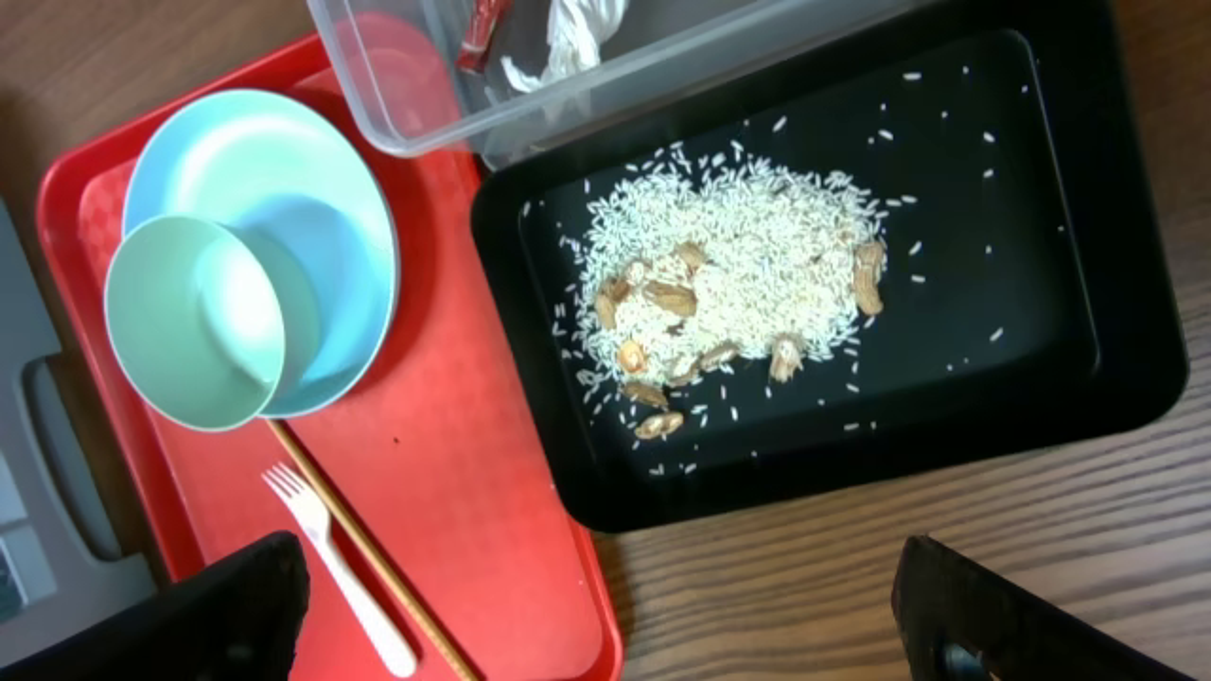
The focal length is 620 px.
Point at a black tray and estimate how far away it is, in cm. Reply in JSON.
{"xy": [969, 398], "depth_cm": 29.3}
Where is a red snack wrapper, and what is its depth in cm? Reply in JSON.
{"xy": [477, 34], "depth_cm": 30.0}
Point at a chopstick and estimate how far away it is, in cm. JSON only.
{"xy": [364, 541], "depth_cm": 38.2}
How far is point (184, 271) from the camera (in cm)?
36.4
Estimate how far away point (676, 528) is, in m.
0.340
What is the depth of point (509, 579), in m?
0.367
